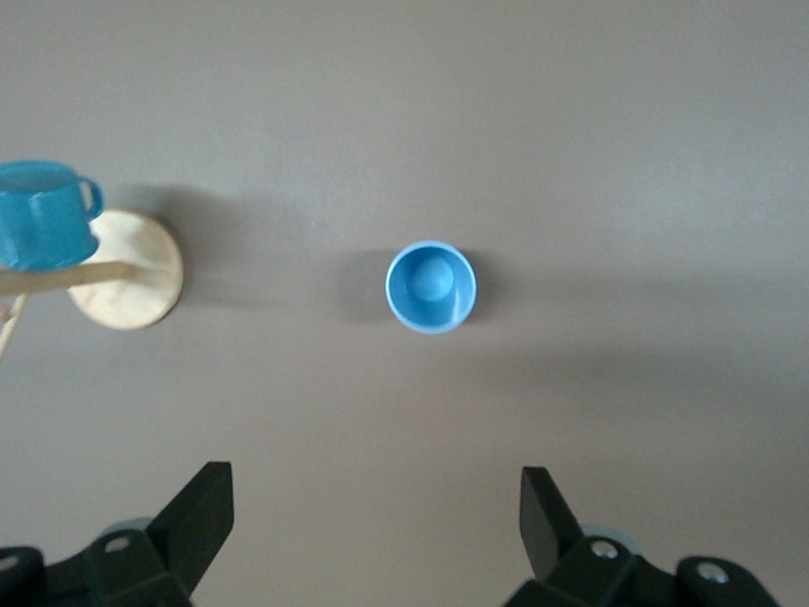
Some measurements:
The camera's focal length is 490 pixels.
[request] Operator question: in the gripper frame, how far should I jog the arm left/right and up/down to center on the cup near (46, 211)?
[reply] 28.0 centimeters left; 12.0 centimeters up
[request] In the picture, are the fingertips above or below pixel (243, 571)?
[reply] above
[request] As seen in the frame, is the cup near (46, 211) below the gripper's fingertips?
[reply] no
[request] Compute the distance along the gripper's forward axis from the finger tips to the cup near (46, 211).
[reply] 23.6 centimeters
